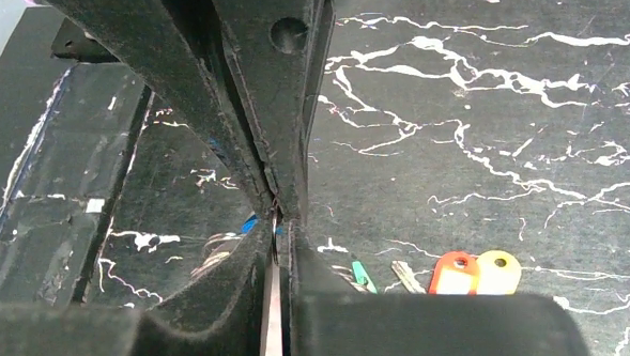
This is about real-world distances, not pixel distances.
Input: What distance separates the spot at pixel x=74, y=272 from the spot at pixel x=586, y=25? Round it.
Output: ~36 cm
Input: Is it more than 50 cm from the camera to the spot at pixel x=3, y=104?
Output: no
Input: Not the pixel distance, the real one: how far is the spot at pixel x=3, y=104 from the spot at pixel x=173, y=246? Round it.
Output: ~18 cm
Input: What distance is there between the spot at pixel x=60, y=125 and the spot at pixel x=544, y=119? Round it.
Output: ~31 cm
